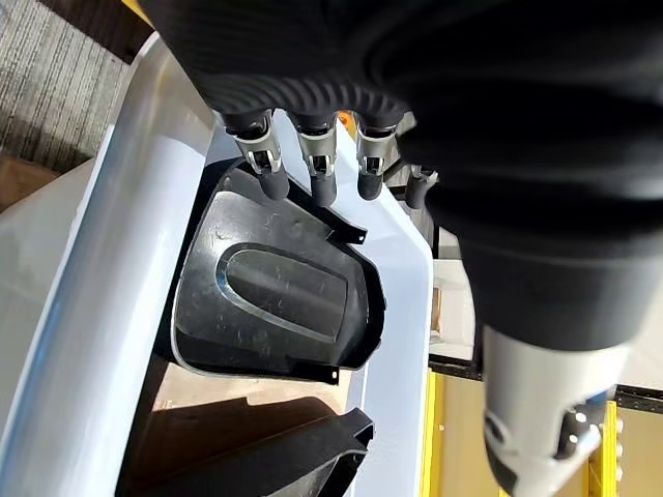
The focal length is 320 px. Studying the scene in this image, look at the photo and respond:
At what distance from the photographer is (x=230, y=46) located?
6.6 cm

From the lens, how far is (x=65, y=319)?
117 mm

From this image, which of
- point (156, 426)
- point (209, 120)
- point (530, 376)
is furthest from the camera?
point (156, 426)

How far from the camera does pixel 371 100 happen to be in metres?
0.083

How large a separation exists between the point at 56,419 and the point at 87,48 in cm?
89.2

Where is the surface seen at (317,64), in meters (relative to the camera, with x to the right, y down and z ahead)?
(-0.004, -0.041, 0.066)

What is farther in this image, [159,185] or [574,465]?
[159,185]

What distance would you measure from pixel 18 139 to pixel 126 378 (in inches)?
30.12

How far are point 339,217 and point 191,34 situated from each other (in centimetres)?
28.8

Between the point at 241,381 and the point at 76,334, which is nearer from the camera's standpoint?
the point at 76,334

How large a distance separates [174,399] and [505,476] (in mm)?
234

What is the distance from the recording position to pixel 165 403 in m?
0.234

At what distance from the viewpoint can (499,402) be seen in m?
0.069

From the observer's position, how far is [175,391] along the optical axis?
240 millimetres

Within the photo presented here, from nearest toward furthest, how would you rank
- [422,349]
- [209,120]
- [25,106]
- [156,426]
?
[209,120]
[156,426]
[422,349]
[25,106]

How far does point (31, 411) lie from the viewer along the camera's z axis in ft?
0.362

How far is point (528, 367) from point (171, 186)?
142 mm

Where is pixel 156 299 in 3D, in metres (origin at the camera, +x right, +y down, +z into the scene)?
(-0.074, 0.013, 0.132)

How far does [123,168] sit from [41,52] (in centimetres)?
79.5

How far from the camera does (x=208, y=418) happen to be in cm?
26.2

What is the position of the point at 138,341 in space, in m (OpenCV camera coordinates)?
(-0.077, 0.029, 0.125)

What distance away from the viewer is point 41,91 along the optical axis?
63.0cm

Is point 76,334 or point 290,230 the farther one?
point 290,230
